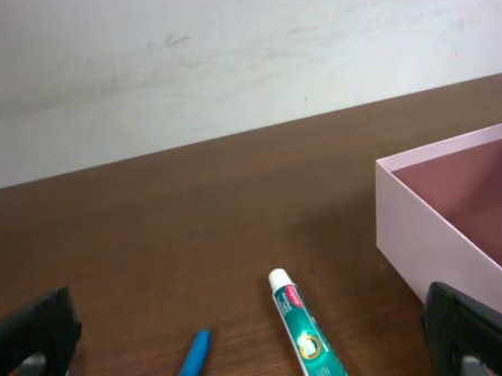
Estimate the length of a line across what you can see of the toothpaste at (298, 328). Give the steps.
Actual size ≈ 2.0 cm
Edge pixels: (289, 334), (314, 320)
Size in pixels = √((314 - 289)² + (334 - 320)²) = 29 px
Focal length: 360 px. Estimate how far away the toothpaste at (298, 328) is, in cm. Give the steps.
Distance = focal length · actual size / size in pixels = 360 · 2.0 / 29 = 24.8 cm
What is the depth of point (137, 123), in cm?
58.4
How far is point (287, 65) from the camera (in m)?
0.570
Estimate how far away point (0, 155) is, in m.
0.578
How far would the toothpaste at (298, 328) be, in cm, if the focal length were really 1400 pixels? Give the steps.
Distance = focal length · actual size / size in pixels = 1400 · 2.0 / 29 = 96.6 cm
